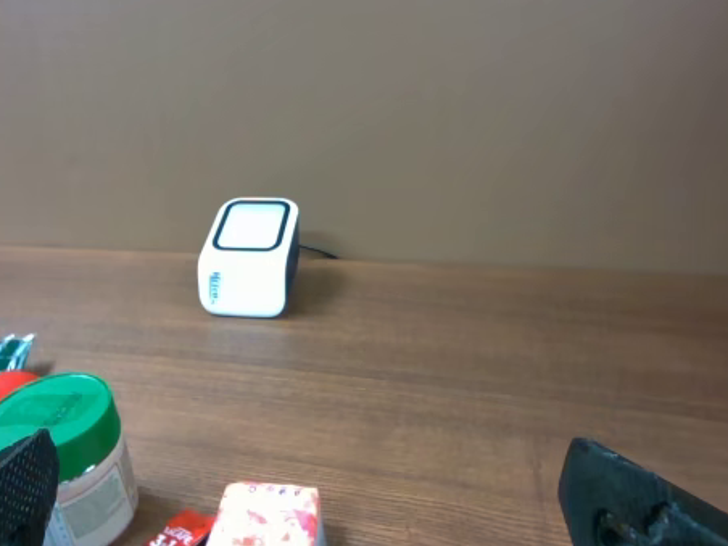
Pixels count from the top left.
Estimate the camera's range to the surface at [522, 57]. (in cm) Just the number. 52.9
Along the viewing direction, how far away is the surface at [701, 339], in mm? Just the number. 487
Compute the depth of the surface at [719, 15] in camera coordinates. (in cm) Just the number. 50.1
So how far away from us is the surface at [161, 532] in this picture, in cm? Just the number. 28.0
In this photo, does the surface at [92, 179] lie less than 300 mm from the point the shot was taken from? No
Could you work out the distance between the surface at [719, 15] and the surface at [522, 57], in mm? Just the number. 167
